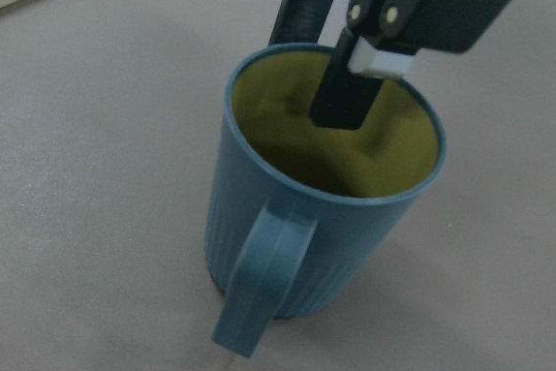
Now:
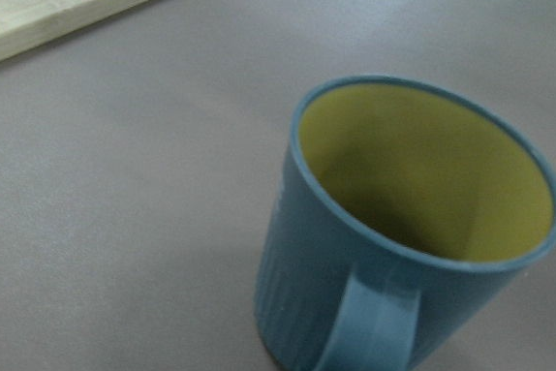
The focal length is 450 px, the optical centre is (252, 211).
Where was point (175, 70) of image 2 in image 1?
[147, 29]
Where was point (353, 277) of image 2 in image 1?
[264, 209]
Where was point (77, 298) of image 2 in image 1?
[48, 233]
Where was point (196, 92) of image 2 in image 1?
[165, 51]
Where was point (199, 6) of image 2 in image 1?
out of view
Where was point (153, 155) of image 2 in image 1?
[122, 109]
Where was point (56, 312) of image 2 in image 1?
[29, 244]
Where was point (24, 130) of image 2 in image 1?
[2, 83]
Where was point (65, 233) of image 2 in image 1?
[38, 177]
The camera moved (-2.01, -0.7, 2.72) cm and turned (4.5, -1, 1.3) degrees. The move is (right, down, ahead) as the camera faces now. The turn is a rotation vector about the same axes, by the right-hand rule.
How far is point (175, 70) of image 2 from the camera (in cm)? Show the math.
Same point in image 1: (147, 29)
Lens distortion: small
Corrected for the turn = (147, 29) rotated by (-4.5, 1, -1.3) degrees = (154, 72)
Parallax in x = 154 − 175 = -21 px
Pixels from centre = 154 − 252 = -98 px
Depth = (focal length × move right − pixels from centre × move ahead) / parallax = (450 × (-2.01) − (-98) × 2.72) / (-21) = (-904.5 − (-266.56)) / (-21) = -637.94 / (-21) = 30.4 cm
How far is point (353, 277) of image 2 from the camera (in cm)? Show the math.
Same point in image 1: (264, 209)
Lens distortion: small
Corrected for the turn = (264, 209) rotated by (-4.5, 1, -1.3) degrees = (272, 244)
Parallax in x = 272 − 353 = -81 px
Pixels from centre = 272 − 252 = 20 px
Depth = (focal length × move right − pixels from centre × move ahead) / parallax = (450 × (-2.01) − 20 × 2.72) / (-81) = (-904.5 − 54.4) / (-81) = -958.9 / (-81) = 11.8 cm
